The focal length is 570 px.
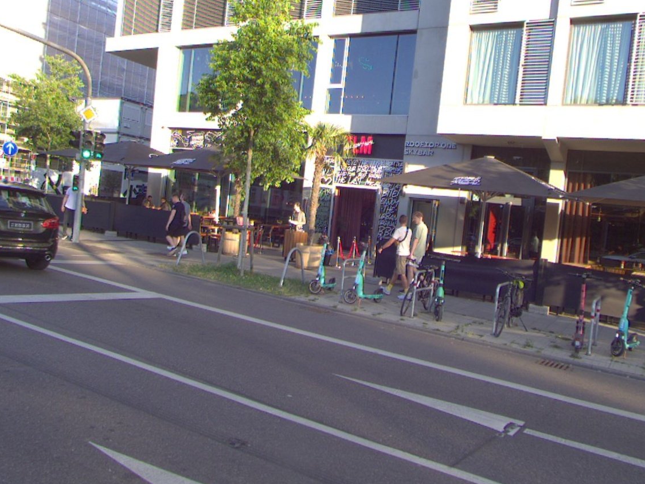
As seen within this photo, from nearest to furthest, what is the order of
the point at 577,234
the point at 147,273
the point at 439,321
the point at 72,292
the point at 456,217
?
the point at 72,292
the point at 439,321
the point at 147,273
the point at 456,217
the point at 577,234

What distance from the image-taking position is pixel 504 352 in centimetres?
888

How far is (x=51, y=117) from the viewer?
2532 centimetres

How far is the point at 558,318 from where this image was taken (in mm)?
12106

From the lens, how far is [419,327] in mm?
10002

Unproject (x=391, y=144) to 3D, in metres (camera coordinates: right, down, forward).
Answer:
(2.56, -3.50, 20.87)

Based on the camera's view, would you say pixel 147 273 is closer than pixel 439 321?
No

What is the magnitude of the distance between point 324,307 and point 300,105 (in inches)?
227

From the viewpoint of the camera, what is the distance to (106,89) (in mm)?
61425

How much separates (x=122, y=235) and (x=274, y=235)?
5817mm

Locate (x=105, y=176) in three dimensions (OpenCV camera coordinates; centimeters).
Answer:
(-1391, -407, 3674)

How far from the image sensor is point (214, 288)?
39.1 ft

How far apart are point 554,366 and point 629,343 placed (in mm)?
1900

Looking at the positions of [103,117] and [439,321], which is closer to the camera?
[439,321]

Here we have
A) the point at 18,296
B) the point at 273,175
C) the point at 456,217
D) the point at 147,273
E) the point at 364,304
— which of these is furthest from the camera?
the point at 456,217

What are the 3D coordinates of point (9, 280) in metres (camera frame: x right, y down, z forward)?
(-5.10, 0.60, 9.41)

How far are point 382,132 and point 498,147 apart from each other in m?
4.31

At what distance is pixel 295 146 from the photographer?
14.2 m

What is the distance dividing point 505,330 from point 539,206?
1371 cm

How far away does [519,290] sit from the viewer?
1055 centimetres

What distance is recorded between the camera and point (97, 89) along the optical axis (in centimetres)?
6048

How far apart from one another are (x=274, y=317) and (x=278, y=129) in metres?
5.07

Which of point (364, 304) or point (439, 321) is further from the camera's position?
point (364, 304)
